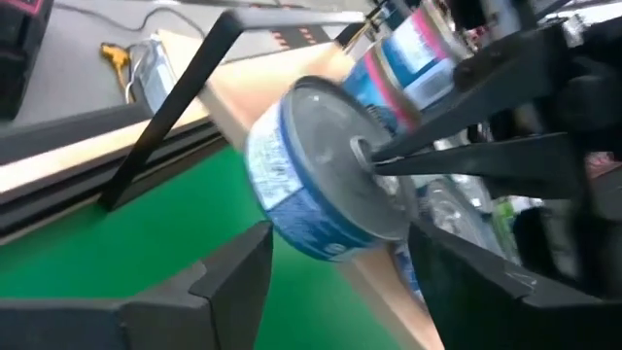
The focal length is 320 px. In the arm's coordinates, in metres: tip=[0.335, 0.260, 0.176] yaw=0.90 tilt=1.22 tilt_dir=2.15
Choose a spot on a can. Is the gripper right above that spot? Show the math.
Can: pixel (311, 185)
Going straight down, the gripper lands at: (156, 344)
Error right in the image ≈ -0.012 m (as if seen from straight overhead; perspective puts the point's pixel right of the landing spot)
Error up in the image ≈ 0.018 m
Image right, in the arm's axes = (cos(yaw), sin(yaw)) = (cos(0.90), sin(0.90)) = (0.622, 0.783)
Image up, in the arm's axes = (-sin(yaw), cos(yaw)) = (-0.783, 0.622)
Move = error right × image right + error up × image up = -0.012 × (0.622, 0.783) + 0.018 × (-0.783, 0.622) = (-0.022, 0.002) m
New position = tip + move = (0.335, 0.260) + (-0.022, 0.002) = (0.313, 0.262) m
Length of the move = √((-0.022)² + 0.002²) = 0.022 m
Lined up (within 0.02 m)? 0.022 ≥ 0.02, so no
